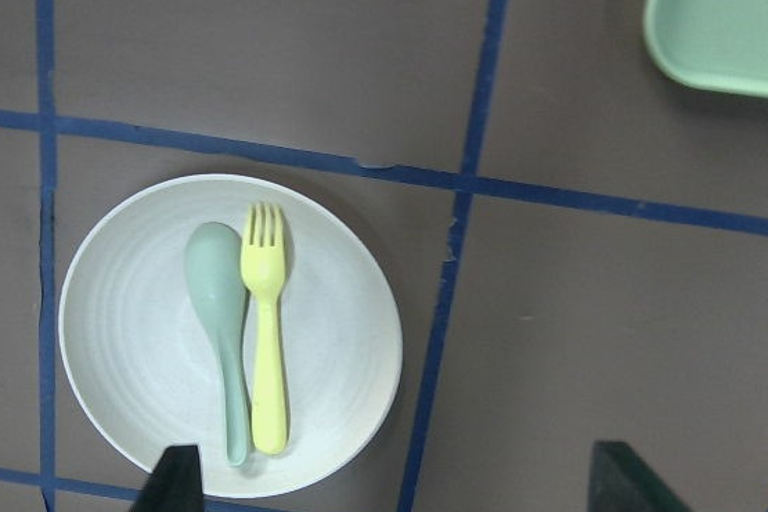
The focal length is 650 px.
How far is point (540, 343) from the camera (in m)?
0.393
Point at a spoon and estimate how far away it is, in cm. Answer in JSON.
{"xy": [212, 263], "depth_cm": 36.7}
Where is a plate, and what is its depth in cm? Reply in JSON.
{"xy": [134, 346], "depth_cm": 39.5}
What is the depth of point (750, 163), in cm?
35.7
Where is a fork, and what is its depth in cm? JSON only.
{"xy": [263, 270], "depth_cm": 36.6}
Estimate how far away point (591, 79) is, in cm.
34.7
